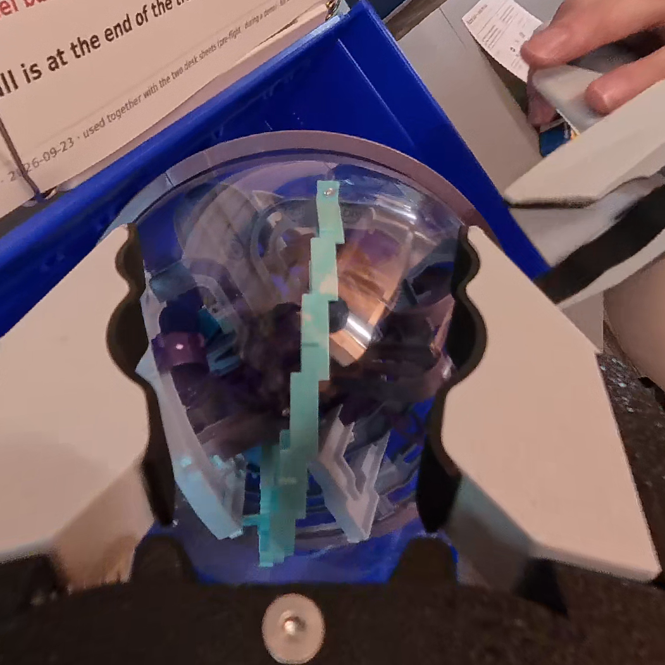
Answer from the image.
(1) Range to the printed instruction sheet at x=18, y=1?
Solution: The camera is 0.094 m from the printed instruction sheet at x=18, y=1.
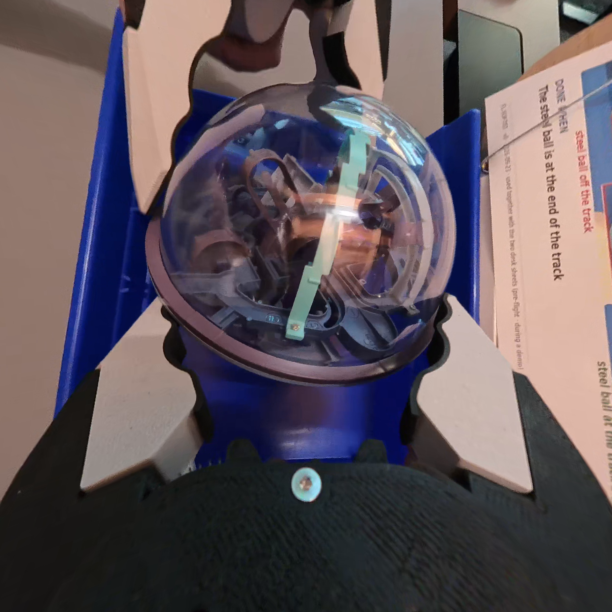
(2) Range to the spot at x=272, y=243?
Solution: The camera is 0.098 m from the spot at x=272, y=243.
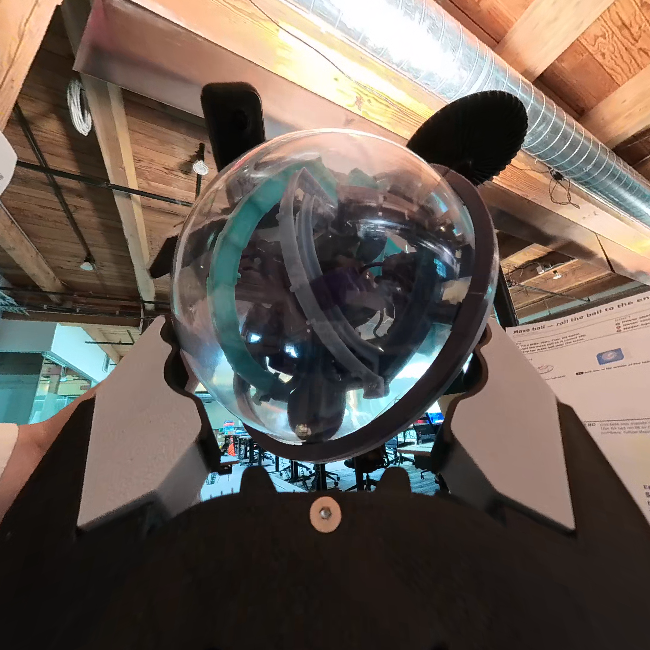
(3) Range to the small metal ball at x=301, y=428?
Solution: The camera is 0.100 m from the small metal ball at x=301, y=428.
